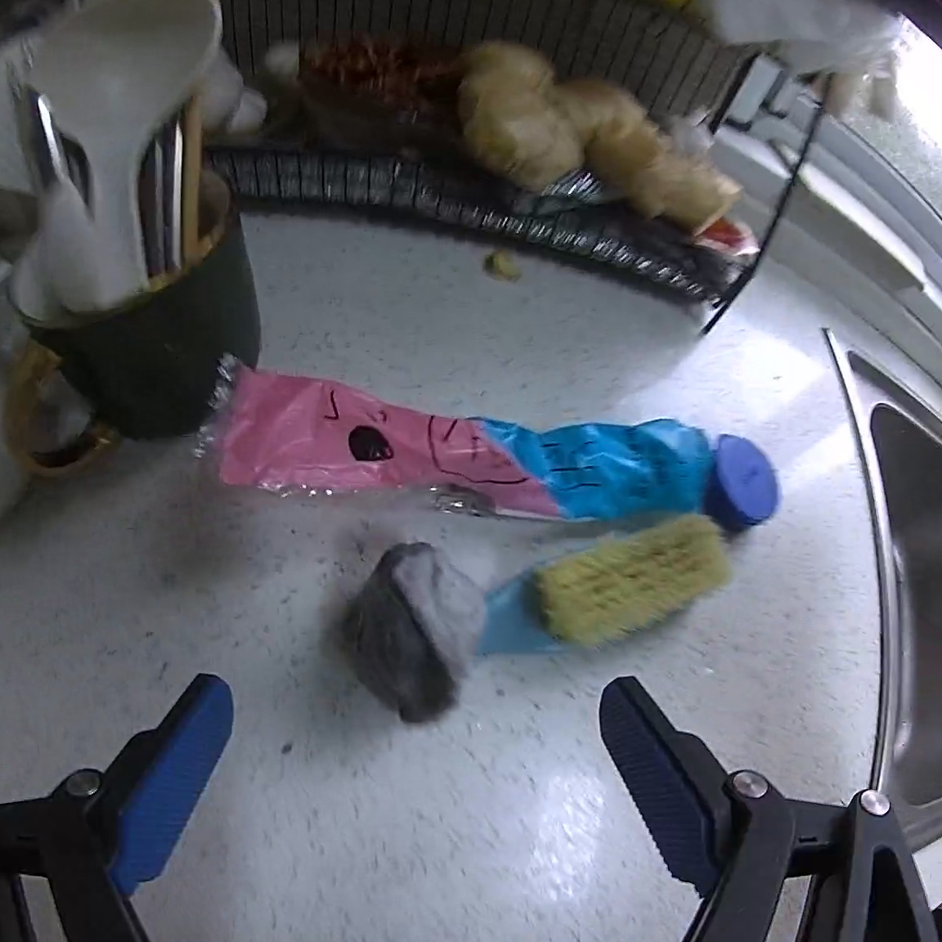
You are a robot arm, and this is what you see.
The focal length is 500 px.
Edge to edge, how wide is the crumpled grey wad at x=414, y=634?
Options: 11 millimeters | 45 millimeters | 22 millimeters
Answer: 45 millimeters
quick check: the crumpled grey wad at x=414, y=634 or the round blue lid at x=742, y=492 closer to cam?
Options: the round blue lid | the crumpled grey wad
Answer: the crumpled grey wad
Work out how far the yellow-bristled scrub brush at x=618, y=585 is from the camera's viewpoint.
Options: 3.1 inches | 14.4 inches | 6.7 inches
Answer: 6.7 inches
